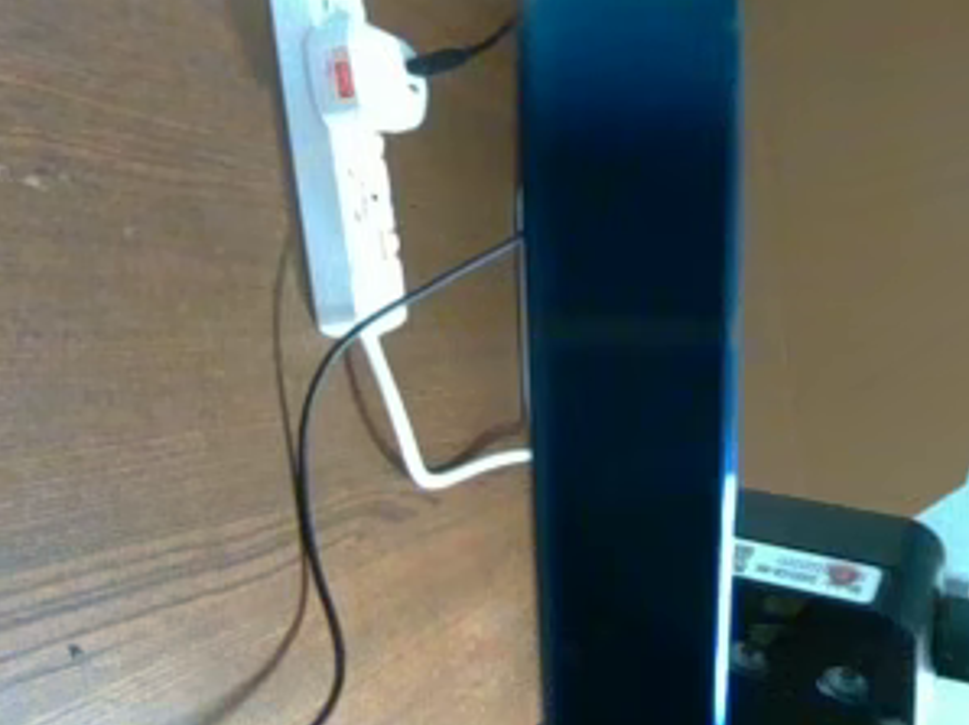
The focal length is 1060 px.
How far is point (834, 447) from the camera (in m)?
0.93
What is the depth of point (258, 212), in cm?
50.1
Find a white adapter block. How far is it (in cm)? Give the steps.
Location: (356, 95)
Edges: (291, 135), (419, 117)
Apparent span = sqrt((419 - 291)**2 + (135 - 117)**2) = 129 px
True span ~ 6.5 cm
Depth = focal length * true span / apparent span = 1060 * 6.5 / 129 = 53.4 cm
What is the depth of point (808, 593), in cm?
17.3
